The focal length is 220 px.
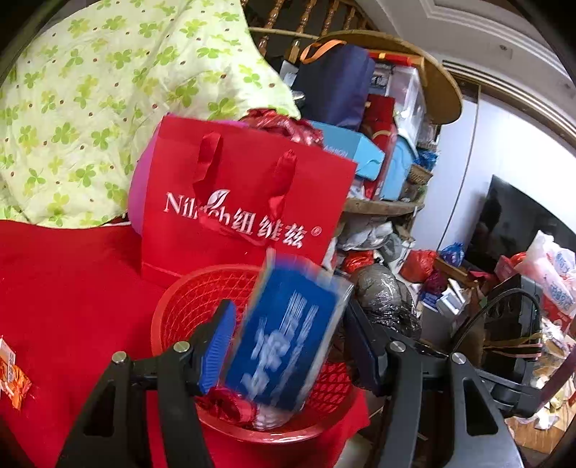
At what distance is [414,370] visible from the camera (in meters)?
0.060

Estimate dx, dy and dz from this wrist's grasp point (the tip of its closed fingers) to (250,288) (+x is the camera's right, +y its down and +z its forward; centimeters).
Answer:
(-5.5, 2.6, 19.2)

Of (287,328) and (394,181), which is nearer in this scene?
(287,328)

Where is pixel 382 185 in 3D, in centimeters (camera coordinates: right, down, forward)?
(38.6, -25.3, 81.6)

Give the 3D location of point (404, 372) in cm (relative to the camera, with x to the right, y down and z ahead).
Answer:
(4.1, 4.4, 6.1)

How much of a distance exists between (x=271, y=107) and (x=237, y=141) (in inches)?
12.94

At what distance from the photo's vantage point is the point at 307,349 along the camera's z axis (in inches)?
4.24

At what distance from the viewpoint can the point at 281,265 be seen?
114 mm

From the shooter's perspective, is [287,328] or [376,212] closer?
[287,328]

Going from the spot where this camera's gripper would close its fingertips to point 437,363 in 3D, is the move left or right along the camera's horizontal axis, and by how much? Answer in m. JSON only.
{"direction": "right", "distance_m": 0.063}

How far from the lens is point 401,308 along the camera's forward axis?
0.164m

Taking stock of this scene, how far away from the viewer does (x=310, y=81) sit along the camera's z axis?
1.938 feet

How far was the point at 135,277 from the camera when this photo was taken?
0.388 meters

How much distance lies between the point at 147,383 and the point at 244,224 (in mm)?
315

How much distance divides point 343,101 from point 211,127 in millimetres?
502

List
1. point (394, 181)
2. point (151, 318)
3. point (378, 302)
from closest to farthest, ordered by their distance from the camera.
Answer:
1. point (378, 302)
2. point (151, 318)
3. point (394, 181)

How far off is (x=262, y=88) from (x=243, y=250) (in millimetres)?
525

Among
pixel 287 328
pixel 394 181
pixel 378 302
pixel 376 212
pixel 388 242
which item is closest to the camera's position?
pixel 287 328

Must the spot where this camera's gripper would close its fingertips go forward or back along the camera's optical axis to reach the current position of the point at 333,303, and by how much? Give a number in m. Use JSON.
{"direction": "back", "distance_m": 0.024}

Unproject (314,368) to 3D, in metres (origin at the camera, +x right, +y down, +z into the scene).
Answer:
(0.014, 0.065, 0.106)

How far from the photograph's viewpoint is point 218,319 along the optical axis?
99 millimetres

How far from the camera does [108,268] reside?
1.263 feet

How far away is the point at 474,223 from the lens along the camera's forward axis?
1.794 meters

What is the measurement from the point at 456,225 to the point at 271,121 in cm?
238.8

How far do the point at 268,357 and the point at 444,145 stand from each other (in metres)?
2.547

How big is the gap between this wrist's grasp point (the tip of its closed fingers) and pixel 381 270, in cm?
10.3

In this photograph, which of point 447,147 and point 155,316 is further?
point 447,147
